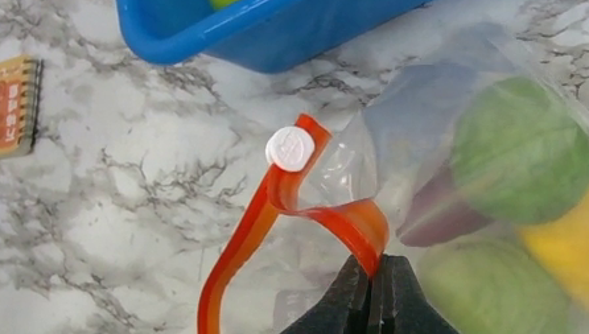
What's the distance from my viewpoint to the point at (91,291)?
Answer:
About 0.564m.
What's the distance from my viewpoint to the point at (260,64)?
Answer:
About 0.471m.
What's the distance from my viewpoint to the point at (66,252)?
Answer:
About 0.590m.
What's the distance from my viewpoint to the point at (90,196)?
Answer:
About 0.590m.
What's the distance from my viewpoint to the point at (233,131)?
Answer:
About 0.519m.
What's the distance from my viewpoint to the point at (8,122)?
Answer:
About 0.655m.
